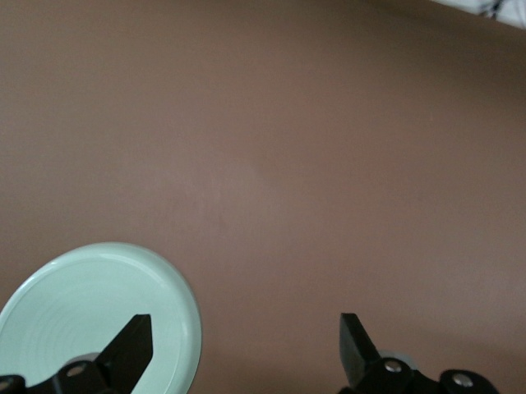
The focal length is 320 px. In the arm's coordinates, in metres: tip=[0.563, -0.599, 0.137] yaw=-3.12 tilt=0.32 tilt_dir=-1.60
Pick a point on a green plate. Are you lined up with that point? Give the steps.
Green plate: at (99, 317)
Spot straight below the gripper: (253, 299)
Offset right in the image ≈ -0.142 m
Offset up in the image ≈ -0.012 m
Image right, in the arm's axes = (cos(yaw), sin(yaw)) = (cos(-3.12), sin(-3.12)) = (-1.000, -0.022)
Image up, in the arm's axes = (-sin(yaw), cos(yaw)) = (0.022, -1.000)
Move = offset right * image right + offset up * image up = -0.142 * (-1.000, -0.022) + (-0.012) * (0.022, -1.000) = (0.142, 0.015) m
New position = tip + move = (0.563, -0.599) + (0.142, 0.015) = (0.705, -0.584) m
Distance to move = sqrt(0.142^2 + 0.015^2) = 0.143 m
Lined up (within 0.02 m)? 0.143 >= 0.02, so no
